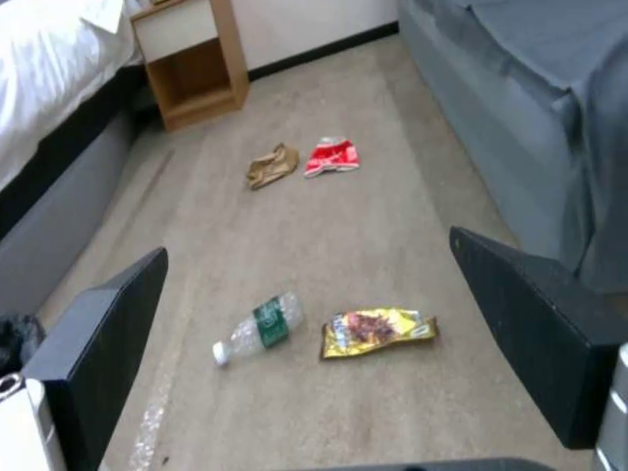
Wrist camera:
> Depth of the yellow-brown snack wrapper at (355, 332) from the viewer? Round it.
Looks like 0.65 meters.
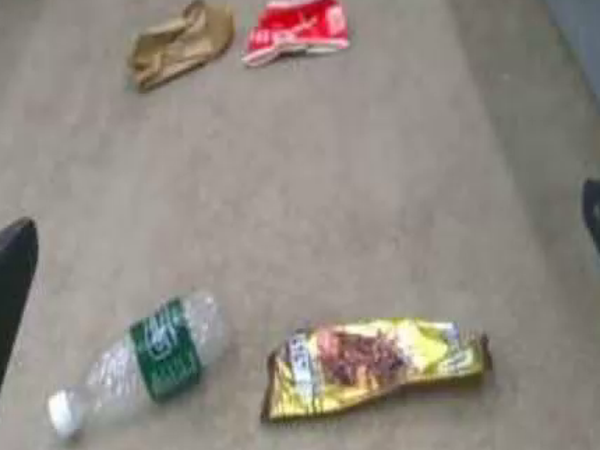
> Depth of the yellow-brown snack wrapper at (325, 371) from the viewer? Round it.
Looks like 0.64 meters.
